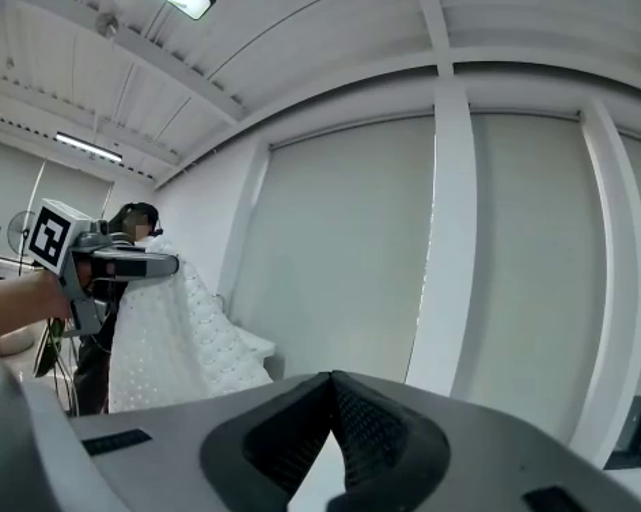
Depth to point (410, 245), please. Answer: Approximately 1.04 m.
What is the distance between the camera and point (185, 238)? Answer: Approximately 2.24 m.
What depth does the camera see point (462, 357) at? Answer: Approximately 0.78 m.
please estimate depth for point (512, 158) Answer: Approximately 0.81 m.
